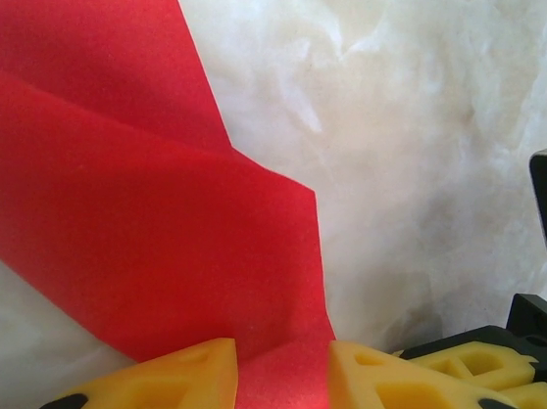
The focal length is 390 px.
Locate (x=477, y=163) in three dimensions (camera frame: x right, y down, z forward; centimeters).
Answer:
(8.8, -1.7, 16.4)

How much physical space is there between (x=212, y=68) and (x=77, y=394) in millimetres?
73

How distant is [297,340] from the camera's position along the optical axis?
0.353ft

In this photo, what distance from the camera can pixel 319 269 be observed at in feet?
0.37

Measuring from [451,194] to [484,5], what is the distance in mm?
81

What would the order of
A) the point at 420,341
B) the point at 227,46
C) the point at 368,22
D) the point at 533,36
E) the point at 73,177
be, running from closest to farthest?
the point at 73,177 < the point at 227,46 < the point at 368,22 < the point at 420,341 < the point at 533,36

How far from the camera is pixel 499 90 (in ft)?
0.56

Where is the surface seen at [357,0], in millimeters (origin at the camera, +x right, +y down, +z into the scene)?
(26, -63, 119)

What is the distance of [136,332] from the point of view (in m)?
0.08

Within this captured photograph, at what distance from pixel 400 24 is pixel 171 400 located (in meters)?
0.13

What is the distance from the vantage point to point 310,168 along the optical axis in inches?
4.41

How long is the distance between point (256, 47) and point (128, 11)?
0.03 m

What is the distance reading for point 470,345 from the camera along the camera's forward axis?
0.11m

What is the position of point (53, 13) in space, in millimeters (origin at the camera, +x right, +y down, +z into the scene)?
(-41, -35, 72)

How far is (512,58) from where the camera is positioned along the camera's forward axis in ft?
0.58

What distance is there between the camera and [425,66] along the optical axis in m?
0.14

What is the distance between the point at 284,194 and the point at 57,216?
54 millimetres

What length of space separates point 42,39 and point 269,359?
0.291ft

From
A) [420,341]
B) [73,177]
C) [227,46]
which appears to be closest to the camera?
[73,177]

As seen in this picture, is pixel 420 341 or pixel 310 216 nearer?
pixel 310 216

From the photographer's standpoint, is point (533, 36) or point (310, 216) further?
point (533, 36)

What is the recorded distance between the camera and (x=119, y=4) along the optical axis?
78 mm

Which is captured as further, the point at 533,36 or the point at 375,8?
the point at 533,36
